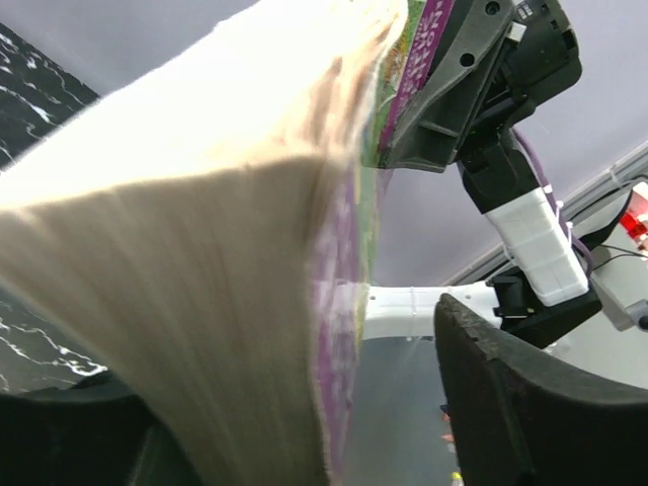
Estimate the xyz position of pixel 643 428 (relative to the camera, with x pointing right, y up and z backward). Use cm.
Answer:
(3.3, -1.9, -4.2)

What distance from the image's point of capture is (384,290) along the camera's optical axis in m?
0.551

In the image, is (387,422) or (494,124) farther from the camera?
(387,422)

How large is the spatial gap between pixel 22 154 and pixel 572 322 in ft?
2.287

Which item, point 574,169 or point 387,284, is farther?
point 387,284

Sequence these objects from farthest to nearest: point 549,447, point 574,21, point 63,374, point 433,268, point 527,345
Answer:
point 433,268, point 574,21, point 63,374, point 527,345, point 549,447

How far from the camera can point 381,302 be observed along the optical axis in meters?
0.536

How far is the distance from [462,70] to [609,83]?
0.512m

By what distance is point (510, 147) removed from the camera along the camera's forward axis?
1.138 feet

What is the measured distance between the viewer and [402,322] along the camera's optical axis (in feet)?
1.757

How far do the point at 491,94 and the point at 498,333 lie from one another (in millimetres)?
282

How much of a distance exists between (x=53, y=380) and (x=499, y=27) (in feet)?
1.598

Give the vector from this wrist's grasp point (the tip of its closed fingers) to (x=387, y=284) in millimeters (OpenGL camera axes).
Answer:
(122, -65, -743)

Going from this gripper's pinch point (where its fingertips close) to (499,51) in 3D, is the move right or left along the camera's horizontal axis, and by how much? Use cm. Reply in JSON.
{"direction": "right", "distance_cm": 9.3}

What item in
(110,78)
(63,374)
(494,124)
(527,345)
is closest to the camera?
(527,345)

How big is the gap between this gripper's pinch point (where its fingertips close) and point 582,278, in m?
0.416

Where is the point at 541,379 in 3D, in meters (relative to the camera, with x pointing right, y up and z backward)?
(0.037, -0.023, -0.070)

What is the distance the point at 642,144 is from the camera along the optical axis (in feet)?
2.027

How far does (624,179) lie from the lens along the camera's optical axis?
0.629 m

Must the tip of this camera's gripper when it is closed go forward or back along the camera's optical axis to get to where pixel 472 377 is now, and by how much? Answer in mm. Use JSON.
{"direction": "back", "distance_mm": 55}

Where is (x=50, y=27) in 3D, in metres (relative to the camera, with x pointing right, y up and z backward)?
(-0.421, 0.332, -0.706)

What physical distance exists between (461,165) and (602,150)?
43.3cm

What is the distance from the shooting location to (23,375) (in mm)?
432

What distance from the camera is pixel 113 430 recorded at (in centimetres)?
5.6

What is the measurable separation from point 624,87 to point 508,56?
42.1 cm

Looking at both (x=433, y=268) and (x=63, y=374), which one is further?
(x=433, y=268)

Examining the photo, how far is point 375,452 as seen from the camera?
631 millimetres
